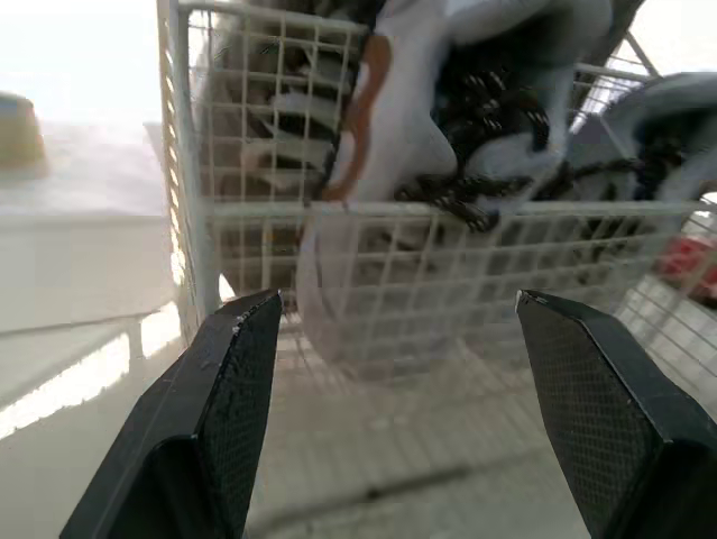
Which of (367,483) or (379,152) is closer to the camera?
(379,152)

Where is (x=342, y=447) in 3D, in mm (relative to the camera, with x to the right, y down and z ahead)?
(-8, 93, 233)

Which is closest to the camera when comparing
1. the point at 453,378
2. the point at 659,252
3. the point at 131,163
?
the point at 659,252

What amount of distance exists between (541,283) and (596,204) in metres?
0.050

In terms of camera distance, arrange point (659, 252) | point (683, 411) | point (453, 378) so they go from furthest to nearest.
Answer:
1. point (453, 378)
2. point (659, 252)
3. point (683, 411)

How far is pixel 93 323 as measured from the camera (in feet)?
0.927

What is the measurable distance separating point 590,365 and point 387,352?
5.23 inches

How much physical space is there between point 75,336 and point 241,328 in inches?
9.92

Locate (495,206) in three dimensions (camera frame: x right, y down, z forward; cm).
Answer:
(4.3, -2.0, 13.9)

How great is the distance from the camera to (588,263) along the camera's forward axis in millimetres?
205

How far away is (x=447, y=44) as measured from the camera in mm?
125

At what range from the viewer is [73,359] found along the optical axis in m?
0.257

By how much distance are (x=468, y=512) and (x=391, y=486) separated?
1.53 inches

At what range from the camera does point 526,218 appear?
153 millimetres

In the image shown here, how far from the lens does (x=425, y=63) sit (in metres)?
0.127

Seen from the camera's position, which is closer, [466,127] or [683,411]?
[683,411]

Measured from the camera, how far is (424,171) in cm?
13.6

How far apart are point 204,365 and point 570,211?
0.139 m

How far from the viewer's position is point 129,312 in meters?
0.297

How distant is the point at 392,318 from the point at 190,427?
0.131 meters

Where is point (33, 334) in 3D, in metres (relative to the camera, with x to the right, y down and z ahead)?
(-0.198, 0.039, 0.269)

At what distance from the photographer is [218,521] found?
0.064m
